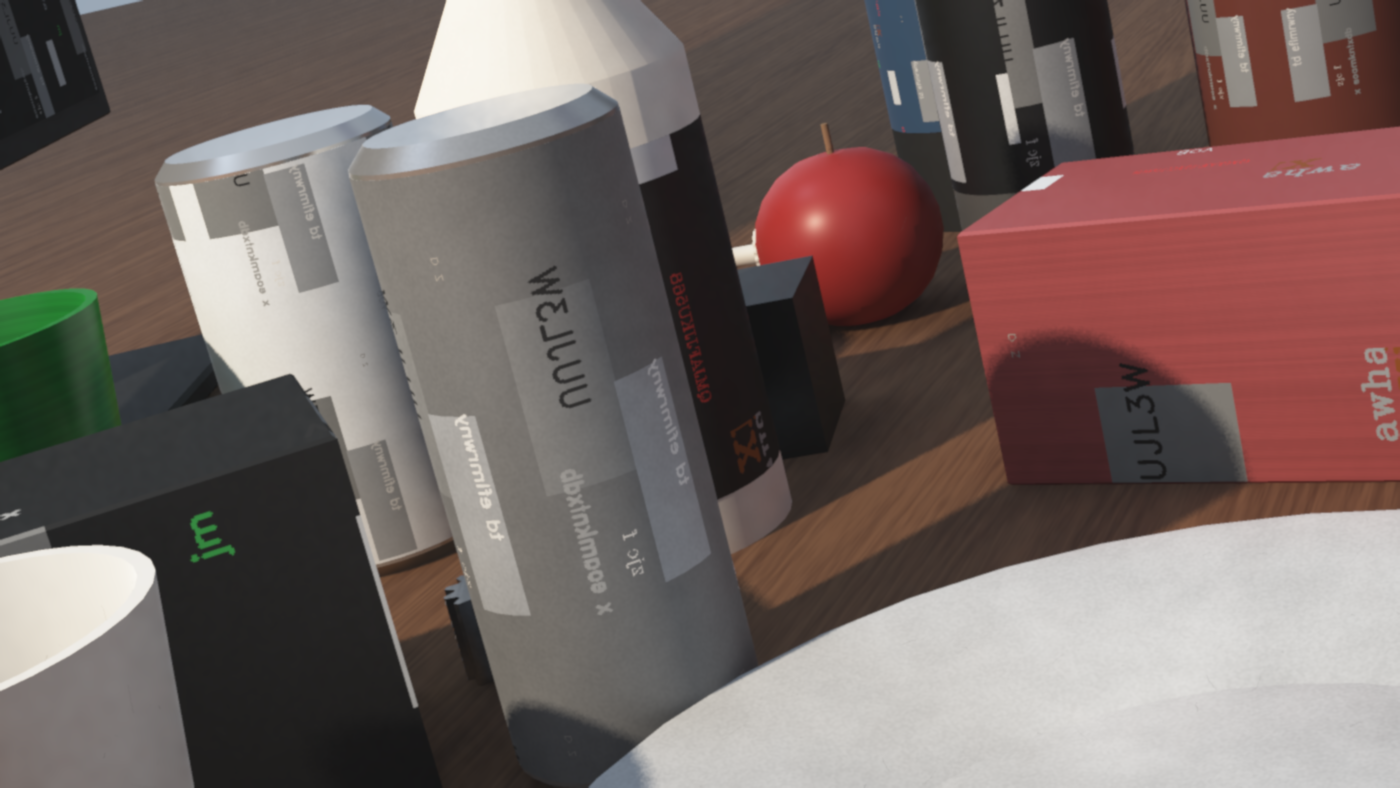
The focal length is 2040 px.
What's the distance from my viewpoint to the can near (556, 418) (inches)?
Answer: 14.9
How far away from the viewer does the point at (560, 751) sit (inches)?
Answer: 15.8
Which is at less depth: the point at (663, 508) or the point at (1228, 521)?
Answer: point at (663, 508)
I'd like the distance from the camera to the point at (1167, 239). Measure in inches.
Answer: 18.4
